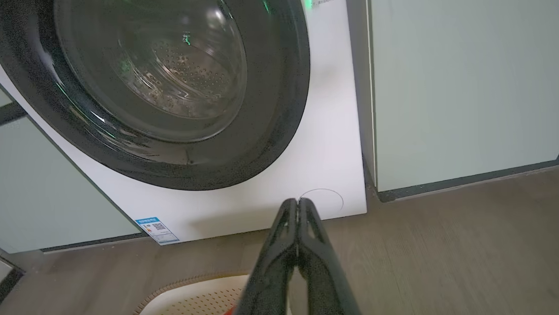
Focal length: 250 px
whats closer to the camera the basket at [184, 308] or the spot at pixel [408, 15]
That would be the spot at pixel [408, 15].
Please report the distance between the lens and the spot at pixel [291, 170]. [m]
Approximately 0.550 m.
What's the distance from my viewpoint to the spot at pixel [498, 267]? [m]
Looks like 0.455 m.
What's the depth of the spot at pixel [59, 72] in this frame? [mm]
The depth is 438 mm.
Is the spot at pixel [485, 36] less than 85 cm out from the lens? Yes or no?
Yes
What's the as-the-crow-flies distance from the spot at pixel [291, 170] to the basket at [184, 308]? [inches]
Close to 13.6 in.
